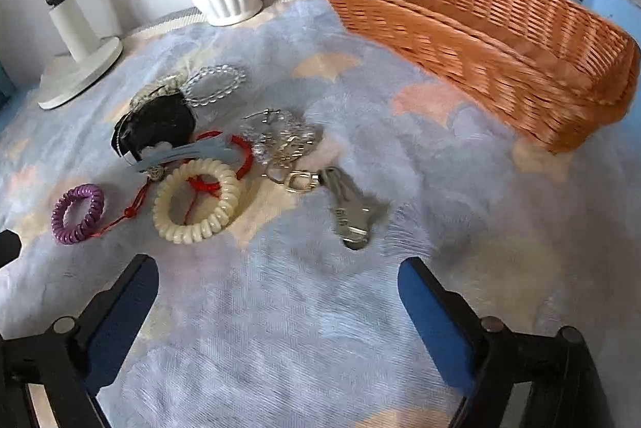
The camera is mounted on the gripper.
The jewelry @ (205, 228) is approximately 6 centimetres in width.
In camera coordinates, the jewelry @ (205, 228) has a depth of 16 centimetres.
